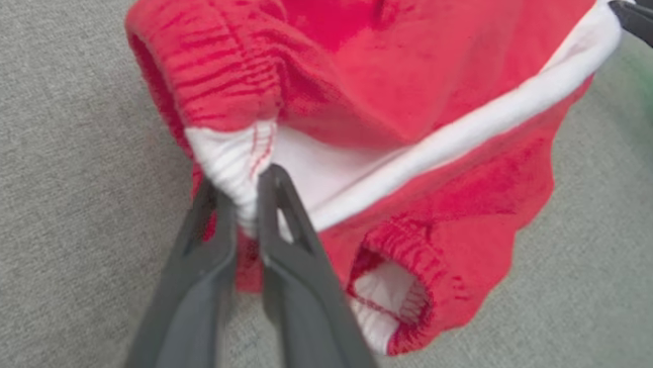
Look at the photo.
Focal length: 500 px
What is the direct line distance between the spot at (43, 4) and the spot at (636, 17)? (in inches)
around 11.2 inches
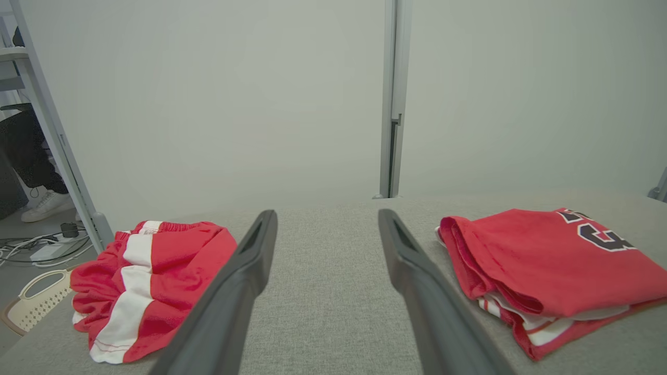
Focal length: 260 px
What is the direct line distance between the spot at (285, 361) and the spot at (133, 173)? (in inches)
around 34.0 inches
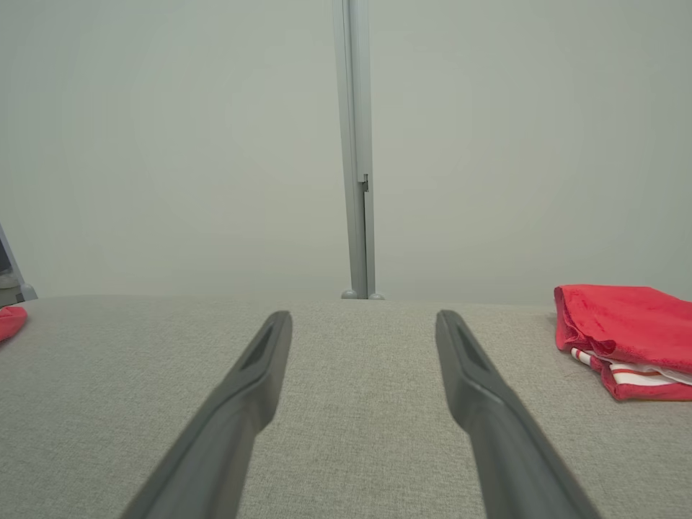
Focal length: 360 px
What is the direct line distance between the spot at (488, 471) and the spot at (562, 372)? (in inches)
around 11.7 inches
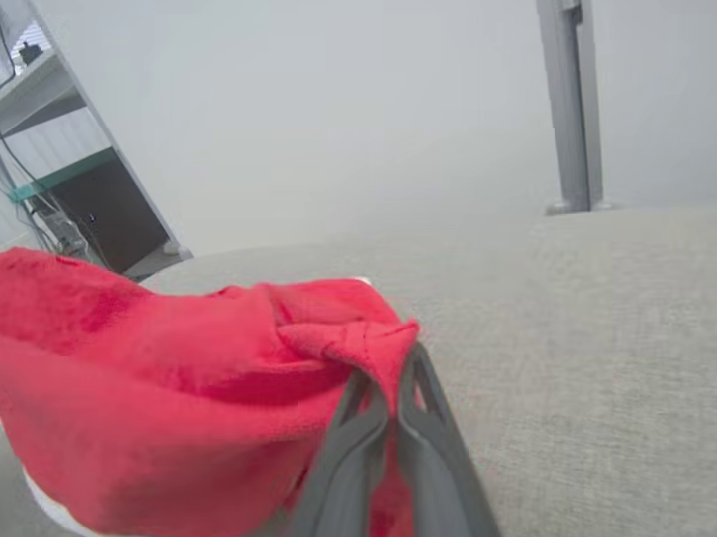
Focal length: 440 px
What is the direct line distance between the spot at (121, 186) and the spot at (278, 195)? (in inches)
around 60.1 inches
